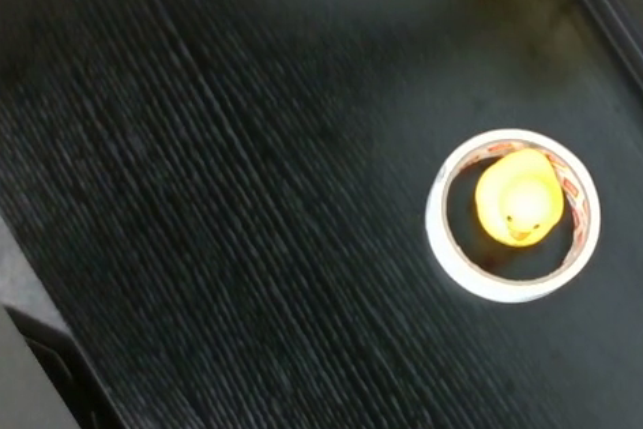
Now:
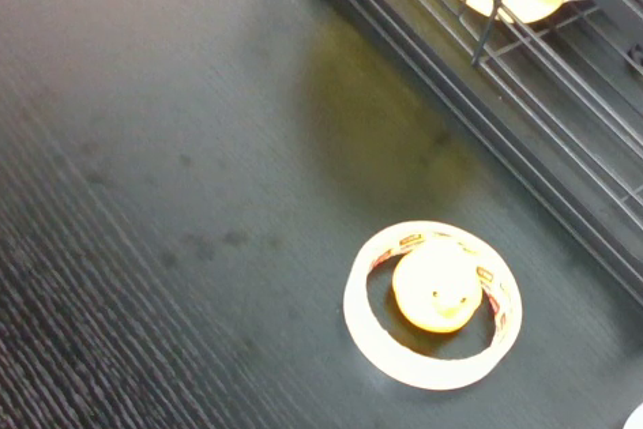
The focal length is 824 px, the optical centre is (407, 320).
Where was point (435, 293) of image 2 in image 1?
[509, 218]
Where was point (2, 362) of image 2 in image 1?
[121, 248]
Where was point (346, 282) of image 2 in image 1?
[430, 190]
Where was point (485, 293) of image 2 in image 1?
[569, 206]
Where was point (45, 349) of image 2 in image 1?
[157, 237]
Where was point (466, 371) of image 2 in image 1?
[532, 290]
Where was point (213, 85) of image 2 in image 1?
out of view
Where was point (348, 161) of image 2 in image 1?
[451, 50]
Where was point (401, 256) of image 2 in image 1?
[489, 162]
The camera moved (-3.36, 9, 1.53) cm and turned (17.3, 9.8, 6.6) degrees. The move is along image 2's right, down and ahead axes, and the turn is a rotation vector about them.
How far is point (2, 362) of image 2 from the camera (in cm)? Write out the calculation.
Match in image 1: (121, 248)
Lens distortion: small
Without the rotation = (121, 248) rotated by (-17.3, -9.8, -6.6) degrees = (-52, 551)
Disparity in y = 551 − 362 = 189 px
Pixels from centre = 551 − 320 = 231 px
Depth = (focal length × move down − pixels from centre × move ahead) ÷ disparity = (824 × 9 − 231 × 1.53) ÷ 189 = (7416 − 353.43) ÷ 189 = 7062.57 ÷ 189 = 37.4 cm
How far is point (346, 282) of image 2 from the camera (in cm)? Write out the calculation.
Match in image 1: (430, 190)
Lens distortion: small
Without the rotation = (430, 190) rotated by (-17.3, -9.8, -6.6) degrees = (287, 447)
Disparity in y = 447 − 282 = 165 px
Pixels from centre = 447 − 320 = 127 px
Depth = (focal length × move down − pixels from centre × move ahead) ÷ disparity = (824 × 9 − 127 × 1.53) ÷ 165 = (7416 − 194.31) ÷ 165 = 7221.69 ÷ 165 = 43.8 cm
